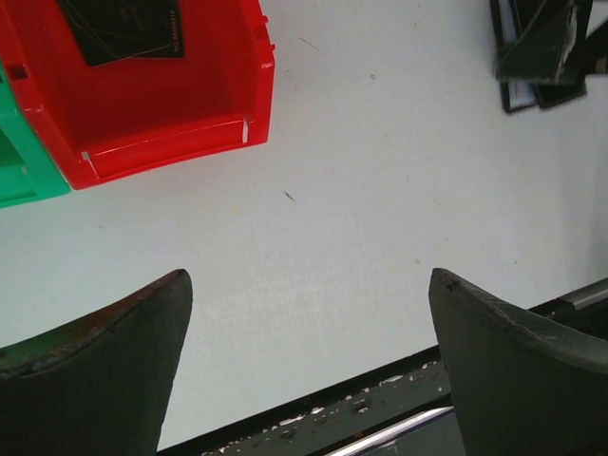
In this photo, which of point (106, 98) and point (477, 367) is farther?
point (106, 98)

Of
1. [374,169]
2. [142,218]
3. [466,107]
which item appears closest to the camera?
[142,218]

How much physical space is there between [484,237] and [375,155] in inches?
5.60

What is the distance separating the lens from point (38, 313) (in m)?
0.27

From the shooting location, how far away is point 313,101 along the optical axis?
1.013ft

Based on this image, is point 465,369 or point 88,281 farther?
point 88,281

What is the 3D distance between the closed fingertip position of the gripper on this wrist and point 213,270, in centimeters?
16.8

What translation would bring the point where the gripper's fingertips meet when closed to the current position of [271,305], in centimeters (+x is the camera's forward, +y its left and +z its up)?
(17.2, 2.8, -4.3)

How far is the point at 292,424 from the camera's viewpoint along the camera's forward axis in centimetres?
34.2

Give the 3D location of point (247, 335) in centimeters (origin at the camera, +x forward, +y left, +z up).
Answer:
(31.9, 4.4, -8.4)

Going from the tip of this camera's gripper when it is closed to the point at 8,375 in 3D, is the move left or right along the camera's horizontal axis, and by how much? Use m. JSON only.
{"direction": "left", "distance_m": 0.046}

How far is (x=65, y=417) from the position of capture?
7.5 cm

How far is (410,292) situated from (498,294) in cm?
10.6

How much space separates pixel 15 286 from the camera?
261 millimetres

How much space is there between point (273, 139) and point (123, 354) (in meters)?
0.23

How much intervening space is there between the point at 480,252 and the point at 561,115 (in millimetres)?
161

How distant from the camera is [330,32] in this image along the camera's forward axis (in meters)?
0.30

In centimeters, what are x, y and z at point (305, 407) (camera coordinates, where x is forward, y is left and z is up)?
(34.6, -0.1, -15.3)

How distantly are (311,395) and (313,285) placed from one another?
3.83 inches

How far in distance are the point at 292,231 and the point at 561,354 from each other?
25.3cm

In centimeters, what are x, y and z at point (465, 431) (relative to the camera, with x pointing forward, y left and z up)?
(11.4, -4.6, -5.8)

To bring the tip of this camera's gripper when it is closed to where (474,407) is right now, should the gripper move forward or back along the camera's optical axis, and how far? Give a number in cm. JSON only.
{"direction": "back", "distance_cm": 4.2}

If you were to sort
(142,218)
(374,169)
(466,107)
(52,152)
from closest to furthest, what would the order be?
1. (52,152)
2. (142,218)
3. (374,169)
4. (466,107)

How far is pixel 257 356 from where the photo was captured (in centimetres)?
32.4

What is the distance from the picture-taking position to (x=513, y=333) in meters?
0.09

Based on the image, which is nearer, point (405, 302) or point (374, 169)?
point (374, 169)

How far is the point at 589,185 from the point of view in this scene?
0.42m
